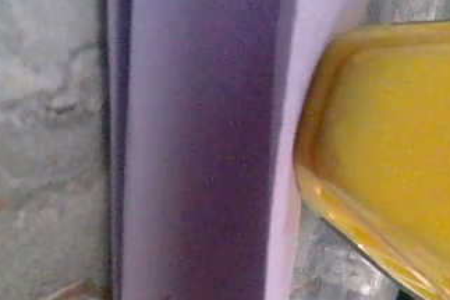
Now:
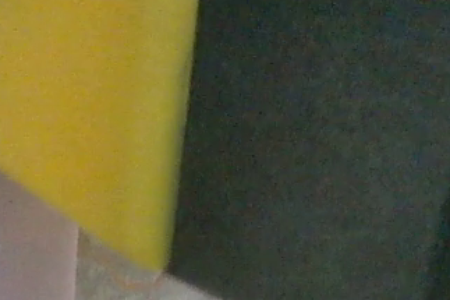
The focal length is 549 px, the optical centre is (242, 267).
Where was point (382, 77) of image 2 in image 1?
out of view
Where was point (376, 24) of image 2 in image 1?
out of view
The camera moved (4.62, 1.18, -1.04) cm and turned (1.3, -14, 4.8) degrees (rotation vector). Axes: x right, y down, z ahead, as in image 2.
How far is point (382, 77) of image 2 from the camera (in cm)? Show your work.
Same point in image 1: out of view, so can't triangulate
Depth by eye ≈ 4.9 cm
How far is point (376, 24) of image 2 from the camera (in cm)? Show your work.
Same point in image 1: out of view, so can't triangulate
Depth by eye ≈ 4.8 cm
